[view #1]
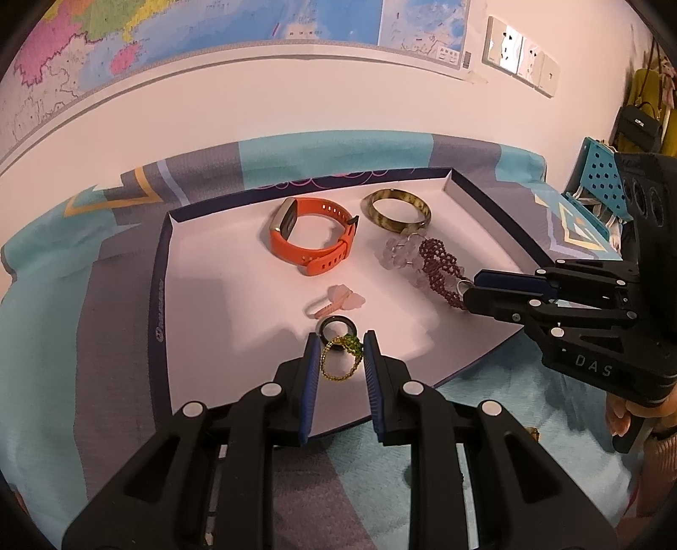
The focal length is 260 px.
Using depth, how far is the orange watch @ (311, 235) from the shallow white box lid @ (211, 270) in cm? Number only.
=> 8.4
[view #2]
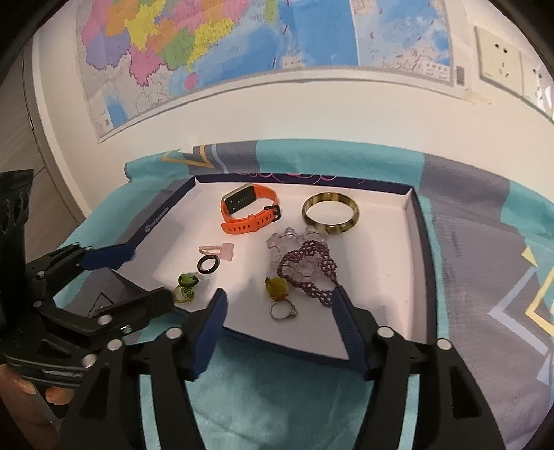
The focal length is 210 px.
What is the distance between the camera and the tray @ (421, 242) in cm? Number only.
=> 15.5
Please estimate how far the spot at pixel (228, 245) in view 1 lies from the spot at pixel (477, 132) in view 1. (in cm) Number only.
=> 40.9
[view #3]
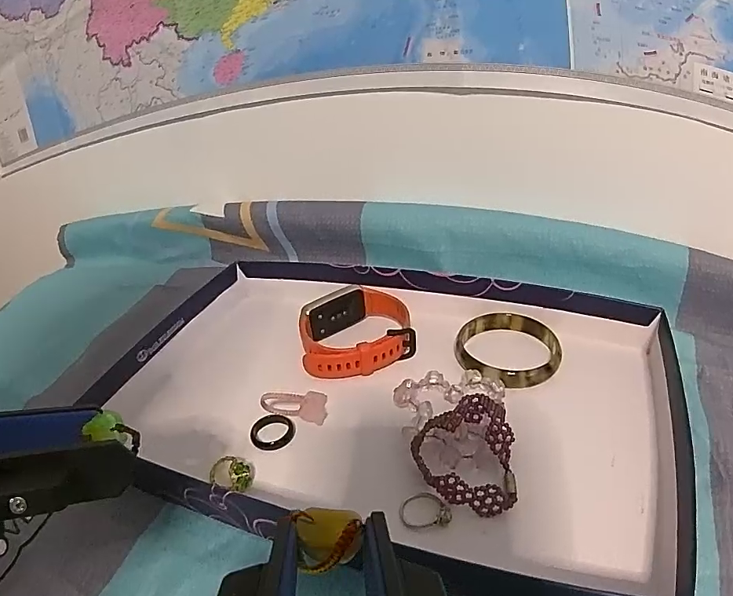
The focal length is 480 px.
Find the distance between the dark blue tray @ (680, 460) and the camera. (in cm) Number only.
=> 16.5
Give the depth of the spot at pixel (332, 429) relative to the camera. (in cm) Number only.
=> 23.1
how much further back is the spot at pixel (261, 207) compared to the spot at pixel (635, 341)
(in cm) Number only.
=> 16.8
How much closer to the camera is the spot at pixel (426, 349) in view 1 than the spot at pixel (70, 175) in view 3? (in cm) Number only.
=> 38.4
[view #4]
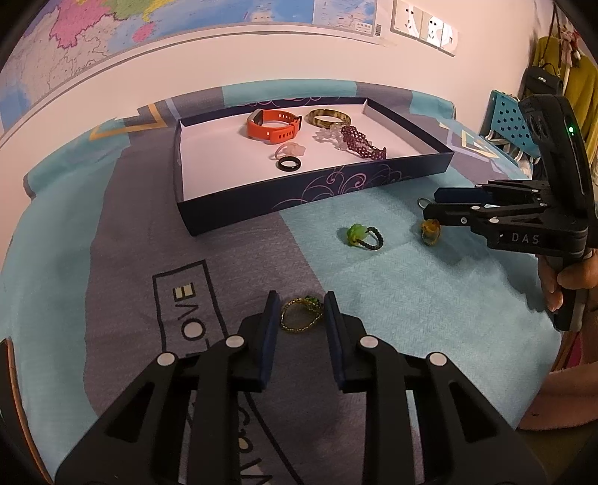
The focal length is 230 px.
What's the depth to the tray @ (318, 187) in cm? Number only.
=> 17.4
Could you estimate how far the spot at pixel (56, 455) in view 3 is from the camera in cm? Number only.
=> 10.8
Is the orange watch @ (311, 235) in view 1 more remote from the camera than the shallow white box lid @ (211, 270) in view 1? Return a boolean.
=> true
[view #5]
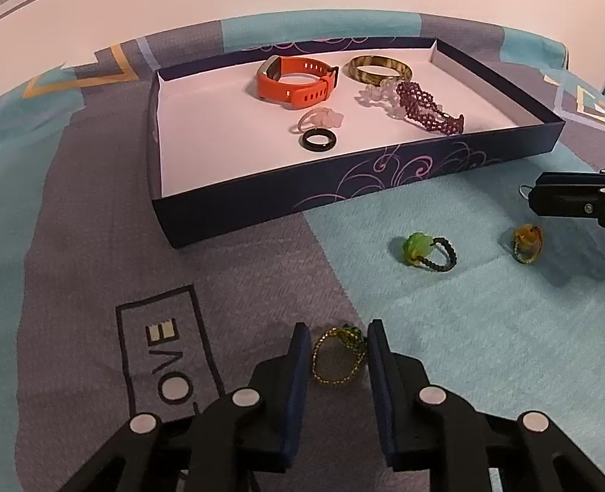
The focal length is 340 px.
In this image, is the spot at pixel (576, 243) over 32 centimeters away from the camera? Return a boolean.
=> false
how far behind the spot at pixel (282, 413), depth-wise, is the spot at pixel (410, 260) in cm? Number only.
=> 7.8
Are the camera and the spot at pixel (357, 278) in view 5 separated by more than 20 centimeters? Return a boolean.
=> false
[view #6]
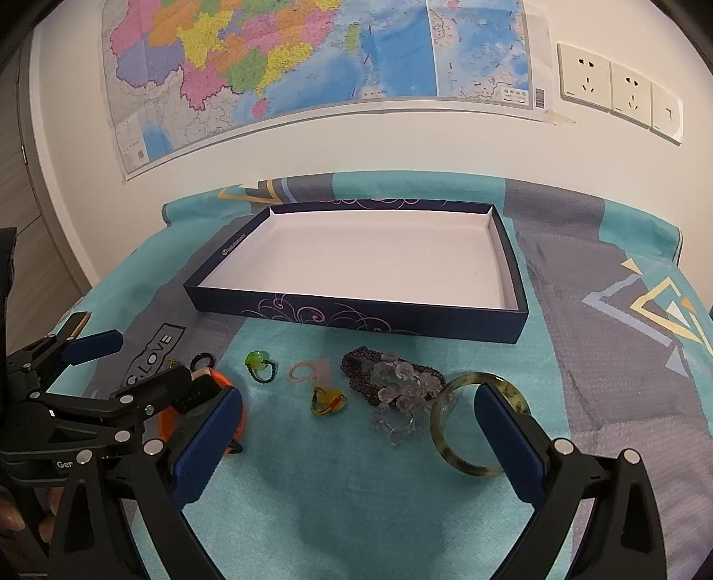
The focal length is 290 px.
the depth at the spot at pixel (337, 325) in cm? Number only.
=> 21.5
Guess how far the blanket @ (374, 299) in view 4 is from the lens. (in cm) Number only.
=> 13.3
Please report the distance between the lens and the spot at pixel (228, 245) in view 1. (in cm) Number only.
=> 19.4
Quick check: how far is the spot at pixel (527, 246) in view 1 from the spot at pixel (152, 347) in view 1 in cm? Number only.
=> 29.6
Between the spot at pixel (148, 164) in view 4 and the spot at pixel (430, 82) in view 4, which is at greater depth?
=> spot at pixel (430, 82) in view 4
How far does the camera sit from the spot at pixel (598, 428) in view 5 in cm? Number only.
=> 9.3
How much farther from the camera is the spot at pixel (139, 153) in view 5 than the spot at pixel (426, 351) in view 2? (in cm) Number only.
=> 15.3
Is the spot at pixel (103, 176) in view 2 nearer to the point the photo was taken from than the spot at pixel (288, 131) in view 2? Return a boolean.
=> false
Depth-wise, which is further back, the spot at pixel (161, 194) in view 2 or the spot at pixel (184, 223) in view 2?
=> spot at pixel (161, 194) in view 2
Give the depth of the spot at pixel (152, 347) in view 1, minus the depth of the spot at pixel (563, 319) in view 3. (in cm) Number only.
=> -17.0
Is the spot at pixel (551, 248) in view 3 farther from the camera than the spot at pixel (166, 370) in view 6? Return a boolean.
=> true
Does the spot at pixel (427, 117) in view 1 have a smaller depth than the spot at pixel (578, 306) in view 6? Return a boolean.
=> false
